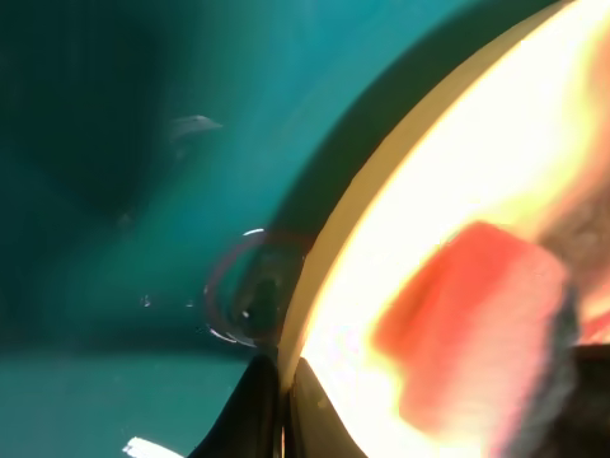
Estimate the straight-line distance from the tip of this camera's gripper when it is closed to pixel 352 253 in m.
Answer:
0.034

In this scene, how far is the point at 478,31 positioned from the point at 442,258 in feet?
0.176

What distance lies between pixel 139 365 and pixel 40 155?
0.164 feet

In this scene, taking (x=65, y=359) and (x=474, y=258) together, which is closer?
(x=65, y=359)

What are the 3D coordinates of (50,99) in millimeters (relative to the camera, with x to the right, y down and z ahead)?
(-41, -21, 63)

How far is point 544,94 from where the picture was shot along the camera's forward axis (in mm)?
104

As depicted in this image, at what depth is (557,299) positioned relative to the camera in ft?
0.348

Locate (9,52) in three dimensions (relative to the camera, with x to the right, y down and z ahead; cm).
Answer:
(-4.4, -2.6, 5.9)

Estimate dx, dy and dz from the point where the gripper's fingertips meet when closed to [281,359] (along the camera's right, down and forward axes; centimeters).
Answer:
(0.2, -0.4, 0.1)

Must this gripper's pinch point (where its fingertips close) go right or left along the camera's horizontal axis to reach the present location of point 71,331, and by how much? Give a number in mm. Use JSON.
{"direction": "left", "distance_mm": 40}

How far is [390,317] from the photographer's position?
10.9 cm

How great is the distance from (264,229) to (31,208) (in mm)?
44

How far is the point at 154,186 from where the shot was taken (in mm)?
76

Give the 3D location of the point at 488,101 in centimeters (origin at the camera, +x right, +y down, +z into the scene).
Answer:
(4.2, -2.9, 9.7)

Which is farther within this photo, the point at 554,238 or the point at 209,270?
the point at 554,238

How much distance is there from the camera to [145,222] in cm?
7.8

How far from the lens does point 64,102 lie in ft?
0.210

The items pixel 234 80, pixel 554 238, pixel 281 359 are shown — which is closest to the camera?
pixel 234 80

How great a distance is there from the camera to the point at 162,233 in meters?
0.080

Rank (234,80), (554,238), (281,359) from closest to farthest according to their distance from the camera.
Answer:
(234,80)
(281,359)
(554,238)

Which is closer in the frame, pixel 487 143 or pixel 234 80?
pixel 234 80

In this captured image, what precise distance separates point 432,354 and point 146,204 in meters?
0.076

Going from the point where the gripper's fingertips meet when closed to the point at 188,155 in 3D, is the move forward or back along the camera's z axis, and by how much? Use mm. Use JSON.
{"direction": "back", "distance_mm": 19}

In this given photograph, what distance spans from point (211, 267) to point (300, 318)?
0.078 feet

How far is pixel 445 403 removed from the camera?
0.333ft

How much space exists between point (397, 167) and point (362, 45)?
0.092ft

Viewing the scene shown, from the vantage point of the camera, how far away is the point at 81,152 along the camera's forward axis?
0.223 feet
